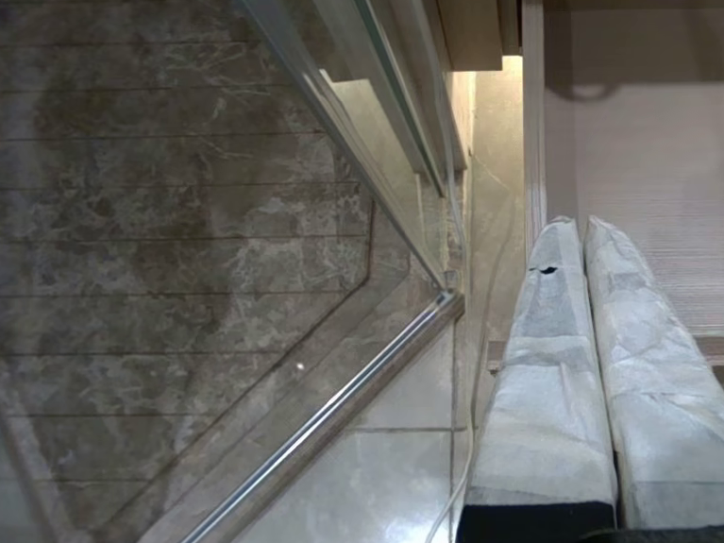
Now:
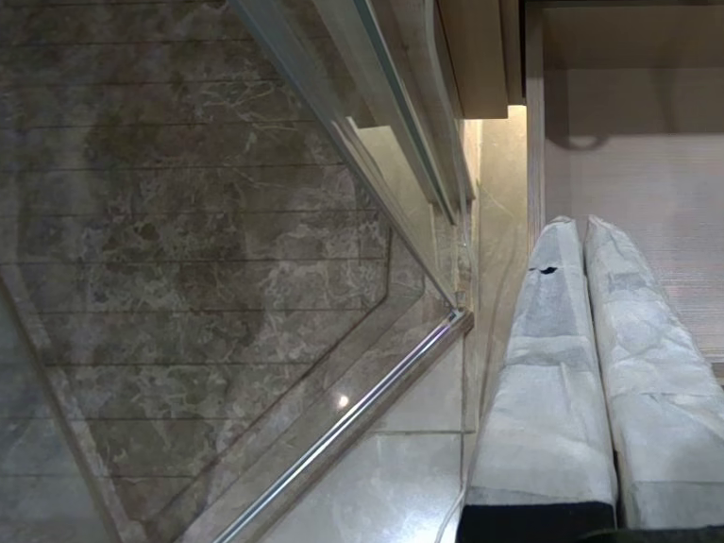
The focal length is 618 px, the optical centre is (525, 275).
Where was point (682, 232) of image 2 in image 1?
[705, 195]
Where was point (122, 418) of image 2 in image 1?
[69, 415]
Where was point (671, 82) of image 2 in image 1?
[690, 25]
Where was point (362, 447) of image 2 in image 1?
[340, 445]
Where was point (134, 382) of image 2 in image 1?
[83, 374]
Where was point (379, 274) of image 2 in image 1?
[360, 253]
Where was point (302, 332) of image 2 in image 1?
[273, 318]
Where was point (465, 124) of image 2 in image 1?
[455, 78]
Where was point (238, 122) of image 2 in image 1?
[205, 87]
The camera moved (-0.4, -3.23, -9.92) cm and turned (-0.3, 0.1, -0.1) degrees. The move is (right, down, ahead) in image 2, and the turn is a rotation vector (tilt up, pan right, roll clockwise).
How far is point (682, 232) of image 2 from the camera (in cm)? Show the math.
In image 1: (705, 195)
Lens distortion: small
Corrected for the turn = (705, 195) rotated by (0.3, -0.1, 0.1) degrees = (704, 192)
Parallax in y = 192 - 232 = -40 px
Pixels from centre = 192 - 275 = -83 px
Depth = (focal length * move down - pixels from centre * move ahead) / parallax = (618 * (-3.23) - (-83) * (-9.92)) / (-40) = (-1996.14 - 823.36) / (-40) = -2819.5 / (-40) = 70.5 cm
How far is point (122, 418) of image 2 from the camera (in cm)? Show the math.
In image 1: (69, 415)
Lens distortion: small
Corrected for the turn = (69, 415) rotated by (0.3, -0.1, 0.1) degrees = (68, 411)
Parallax in x = 68 - 122 = -54 px
Pixels from centre = 68 - 525 = -457 px
Depth = (focal length * move right - pixels from centre * move ahead) / parallax = (618 * (-0.4) - (-457) * (-9.92)) / (-54) = (-247.2 - 4533.44) / (-54) = -4780.64 / (-54) = 88.5 cm
